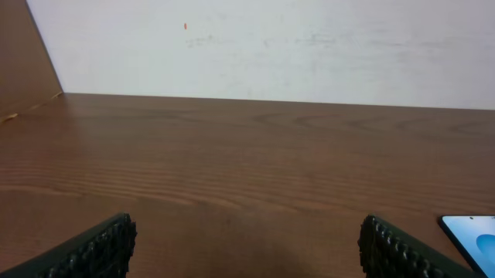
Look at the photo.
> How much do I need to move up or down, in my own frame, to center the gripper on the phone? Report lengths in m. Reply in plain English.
Nudge it 0.144 metres down.
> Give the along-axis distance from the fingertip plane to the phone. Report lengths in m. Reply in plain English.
0.139 metres.
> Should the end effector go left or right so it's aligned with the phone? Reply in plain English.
I'd say right.
